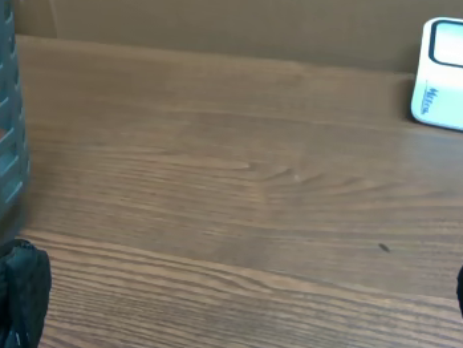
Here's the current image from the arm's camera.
the white barcode scanner distance from viewpoint	17.5 inches
left or right the white barcode scanner	right
